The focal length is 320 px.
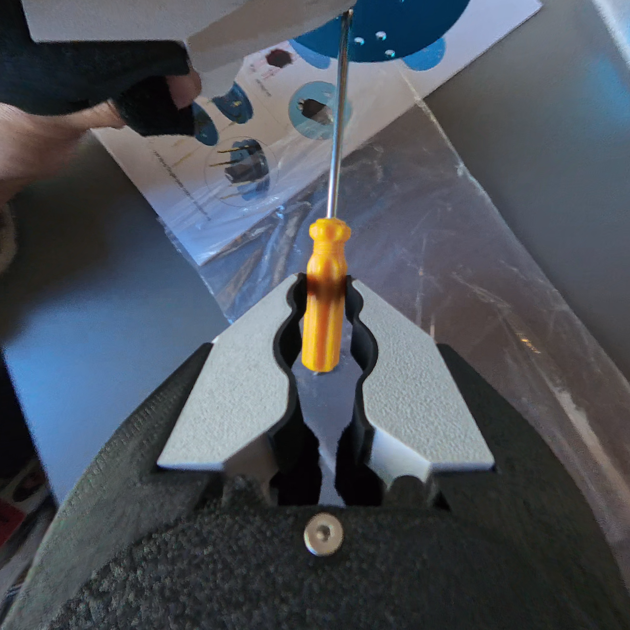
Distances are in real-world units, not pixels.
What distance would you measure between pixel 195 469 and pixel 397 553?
40 millimetres

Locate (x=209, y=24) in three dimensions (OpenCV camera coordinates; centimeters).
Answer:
(-3.2, -8.9, 9.9)

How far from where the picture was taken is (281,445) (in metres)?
0.071

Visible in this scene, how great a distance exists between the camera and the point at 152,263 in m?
0.201

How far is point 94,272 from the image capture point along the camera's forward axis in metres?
0.202

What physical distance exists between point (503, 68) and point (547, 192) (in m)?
0.088

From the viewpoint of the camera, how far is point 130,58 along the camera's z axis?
98 millimetres

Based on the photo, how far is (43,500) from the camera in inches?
9.63

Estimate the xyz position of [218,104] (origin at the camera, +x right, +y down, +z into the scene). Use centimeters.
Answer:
(-6.1, -13.5, 20.8)

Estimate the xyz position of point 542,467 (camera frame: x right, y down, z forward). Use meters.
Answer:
(0.045, 0.030, 0.060)

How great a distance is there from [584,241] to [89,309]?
30.8cm

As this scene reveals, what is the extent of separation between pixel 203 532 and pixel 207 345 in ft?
0.175

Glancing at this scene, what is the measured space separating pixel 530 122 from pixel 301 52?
15.6 cm

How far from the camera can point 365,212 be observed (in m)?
0.199

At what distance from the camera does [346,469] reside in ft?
0.606

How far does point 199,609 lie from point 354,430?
0.047 meters

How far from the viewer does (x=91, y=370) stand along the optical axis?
19.7cm

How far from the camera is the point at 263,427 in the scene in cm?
7.1
